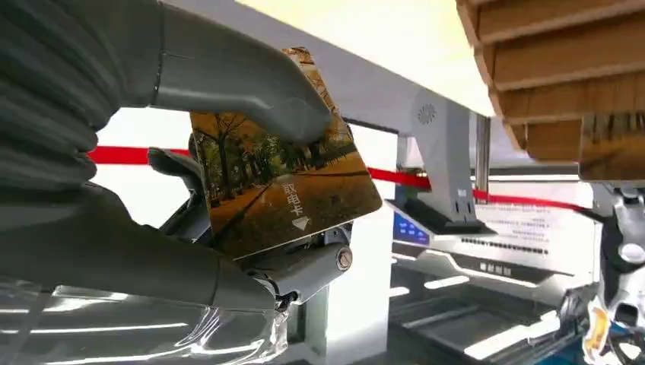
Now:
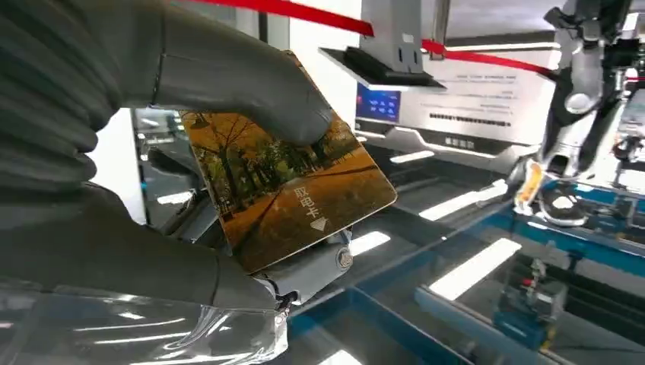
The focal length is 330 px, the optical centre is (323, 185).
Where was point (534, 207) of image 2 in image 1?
[605, 356]
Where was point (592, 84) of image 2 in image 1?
[641, 236]
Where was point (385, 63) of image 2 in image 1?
[445, 215]
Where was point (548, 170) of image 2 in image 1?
[616, 319]
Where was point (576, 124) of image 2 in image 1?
[636, 273]
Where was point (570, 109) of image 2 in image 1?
[625, 257]
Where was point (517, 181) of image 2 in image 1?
[570, 316]
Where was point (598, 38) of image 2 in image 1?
[637, 195]
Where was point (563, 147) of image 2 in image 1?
[628, 296]
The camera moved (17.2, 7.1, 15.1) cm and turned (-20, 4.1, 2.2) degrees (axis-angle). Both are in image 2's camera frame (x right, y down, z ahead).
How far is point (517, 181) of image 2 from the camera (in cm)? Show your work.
Same point in image 1: (570, 316)
Lens distortion: small
With the camera's turn undone = (570, 316) rotated by (20, -4.1, -2.2) degrees = (523, 184)
Shift in x = 523 − 517 = 6 px, too small to triangulate
Depth by eye ≈ 468.9 cm
